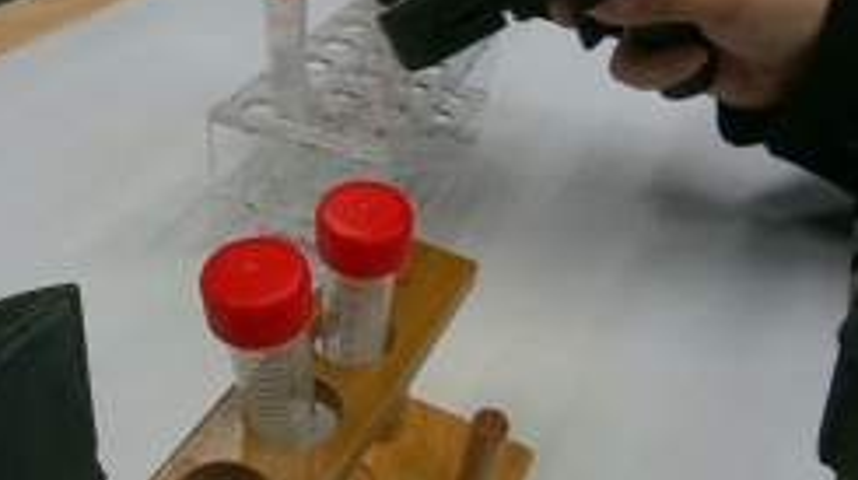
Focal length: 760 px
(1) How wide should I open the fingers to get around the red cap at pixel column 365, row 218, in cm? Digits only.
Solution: 2.0
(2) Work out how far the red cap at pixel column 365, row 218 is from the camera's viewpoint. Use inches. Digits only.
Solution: 6.3
